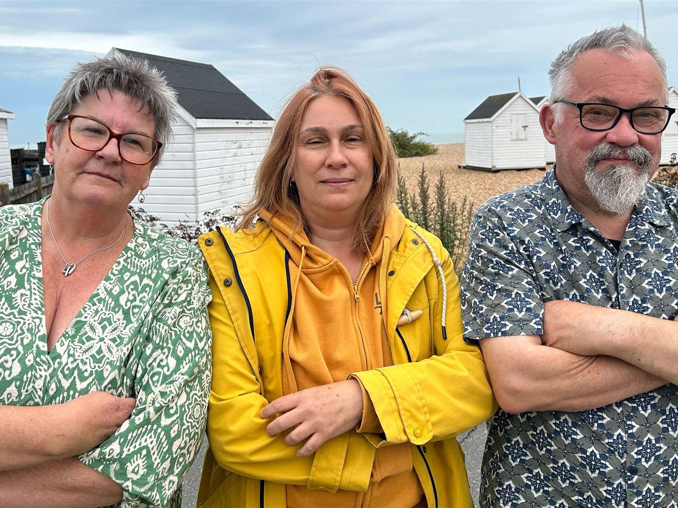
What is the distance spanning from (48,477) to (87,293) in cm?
60

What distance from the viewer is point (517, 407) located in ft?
7.15

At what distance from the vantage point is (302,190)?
2.45 m

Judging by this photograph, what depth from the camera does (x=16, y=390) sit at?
1.99 m

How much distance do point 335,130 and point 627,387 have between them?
1382mm

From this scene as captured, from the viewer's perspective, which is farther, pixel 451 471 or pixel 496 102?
pixel 496 102

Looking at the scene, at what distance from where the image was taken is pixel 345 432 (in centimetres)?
216

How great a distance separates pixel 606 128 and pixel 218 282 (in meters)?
1.55

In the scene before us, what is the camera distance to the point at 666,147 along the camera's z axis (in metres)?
27.6

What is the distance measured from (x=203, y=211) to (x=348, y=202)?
31.8ft

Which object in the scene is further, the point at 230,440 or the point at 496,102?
the point at 496,102

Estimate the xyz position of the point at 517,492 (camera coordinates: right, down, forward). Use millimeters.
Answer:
(663, 887, 2314)

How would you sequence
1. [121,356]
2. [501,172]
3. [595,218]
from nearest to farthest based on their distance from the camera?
[121,356], [595,218], [501,172]

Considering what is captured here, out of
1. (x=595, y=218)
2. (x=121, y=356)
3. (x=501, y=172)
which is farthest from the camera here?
(x=501, y=172)

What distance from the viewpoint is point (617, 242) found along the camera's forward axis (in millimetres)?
2399

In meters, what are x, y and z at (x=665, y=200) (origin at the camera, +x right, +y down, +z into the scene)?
(1.30, -0.22, 2.47)

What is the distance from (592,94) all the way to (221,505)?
207 cm

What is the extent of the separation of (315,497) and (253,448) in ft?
1.07

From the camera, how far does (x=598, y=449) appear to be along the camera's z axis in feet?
7.08

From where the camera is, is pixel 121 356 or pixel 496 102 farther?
pixel 496 102

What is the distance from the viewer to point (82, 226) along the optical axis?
2.27m

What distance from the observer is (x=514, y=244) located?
2329mm

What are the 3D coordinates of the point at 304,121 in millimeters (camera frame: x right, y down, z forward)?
(-131, -503, 2387)
